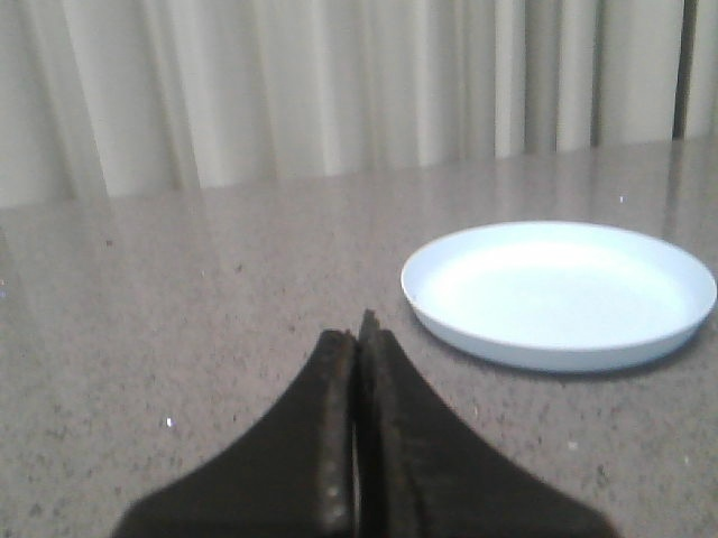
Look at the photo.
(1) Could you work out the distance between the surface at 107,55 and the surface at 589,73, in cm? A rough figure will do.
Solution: 63 cm
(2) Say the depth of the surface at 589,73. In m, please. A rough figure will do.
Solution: 0.74 m
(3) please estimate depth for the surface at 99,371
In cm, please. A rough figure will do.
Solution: 33 cm
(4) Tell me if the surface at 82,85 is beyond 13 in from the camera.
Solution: yes
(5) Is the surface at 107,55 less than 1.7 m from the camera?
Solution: yes
